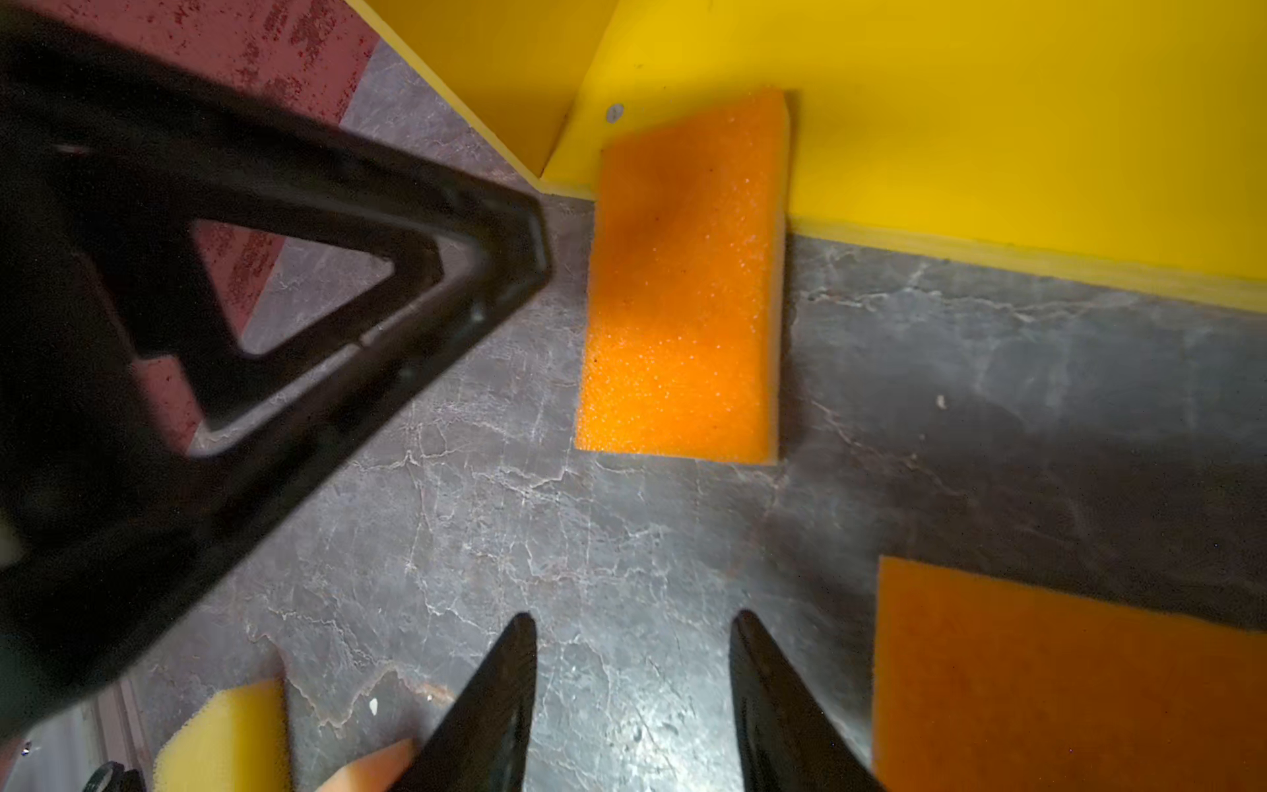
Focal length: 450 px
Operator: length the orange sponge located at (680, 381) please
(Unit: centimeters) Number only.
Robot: 11.2
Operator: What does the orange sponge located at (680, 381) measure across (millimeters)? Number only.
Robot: 70
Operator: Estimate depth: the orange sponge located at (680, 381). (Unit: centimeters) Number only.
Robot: 14.6
